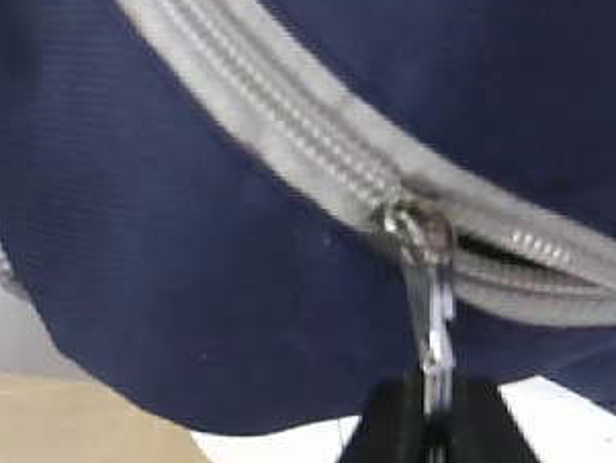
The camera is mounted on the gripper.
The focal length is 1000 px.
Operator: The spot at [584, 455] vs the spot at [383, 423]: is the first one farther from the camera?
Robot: yes
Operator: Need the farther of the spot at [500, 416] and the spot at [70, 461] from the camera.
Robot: the spot at [70, 461]
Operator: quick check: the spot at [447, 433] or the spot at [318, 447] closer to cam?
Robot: the spot at [447, 433]
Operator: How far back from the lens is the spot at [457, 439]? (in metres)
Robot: 0.098 m
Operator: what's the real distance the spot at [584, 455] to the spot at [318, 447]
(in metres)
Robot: 0.114 m
